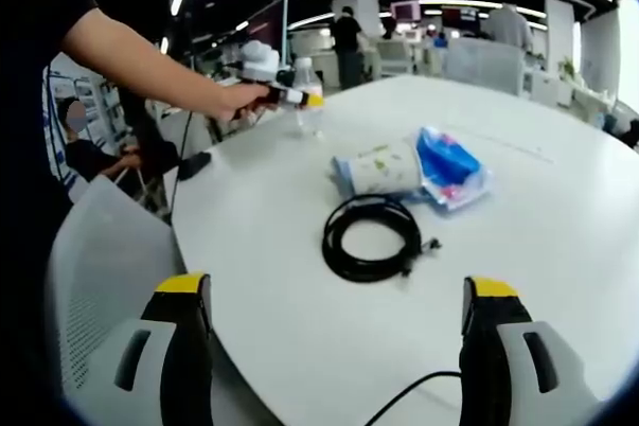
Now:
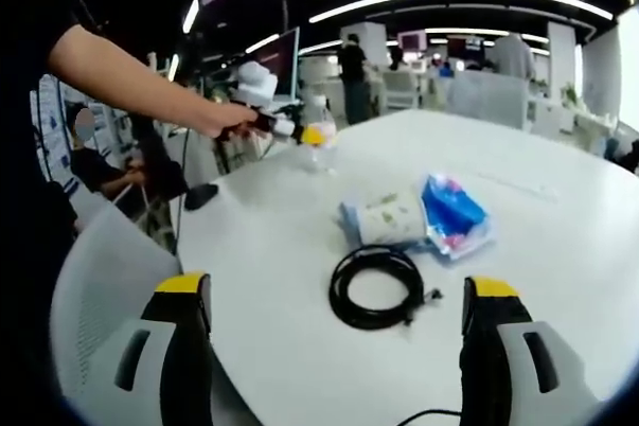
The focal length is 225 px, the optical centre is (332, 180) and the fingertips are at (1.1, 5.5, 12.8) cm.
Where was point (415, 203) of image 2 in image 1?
[409, 153]
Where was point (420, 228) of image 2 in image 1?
[414, 177]
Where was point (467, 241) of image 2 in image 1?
[464, 191]
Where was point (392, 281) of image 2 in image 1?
[388, 231]
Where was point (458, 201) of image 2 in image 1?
[453, 153]
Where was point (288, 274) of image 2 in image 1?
[281, 231]
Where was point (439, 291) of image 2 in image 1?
[437, 241]
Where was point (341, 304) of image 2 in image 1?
[335, 256]
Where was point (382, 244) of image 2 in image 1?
[375, 193]
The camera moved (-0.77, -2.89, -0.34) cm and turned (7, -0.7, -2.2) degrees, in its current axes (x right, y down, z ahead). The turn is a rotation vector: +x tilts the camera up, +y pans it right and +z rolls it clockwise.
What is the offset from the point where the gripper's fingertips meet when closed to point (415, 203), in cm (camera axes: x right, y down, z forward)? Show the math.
Match in image 1: (409, 153)
Lens distortion: too large to triangulate
Depth ≈ 26.0 cm
Right of the camera ≈ 10.0 cm
Down from the camera ≈ 2.8 cm
From the fingertips = (right, down, depth) − fingertips = (10.0, 2.8, 26.0) − (1.1, 5.5, 12.8) = (8.9, -2.7, 13.2) cm
Would the fingertips close on that exact spot? no
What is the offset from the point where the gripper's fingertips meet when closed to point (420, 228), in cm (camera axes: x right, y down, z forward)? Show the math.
Match in image 1: (414, 177)
Lens distortion: too large to triangulate
Depth ≈ 25.2 cm
Right of the camera ≈ 10.5 cm
Down from the camera ≈ 5.8 cm
From the fingertips = (right, down, depth) − fingertips = (10.5, 5.8, 25.2) − (1.1, 5.5, 12.8) = (9.4, 0.3, 12.4) cm
Would the fingertips close on that exact spot? no
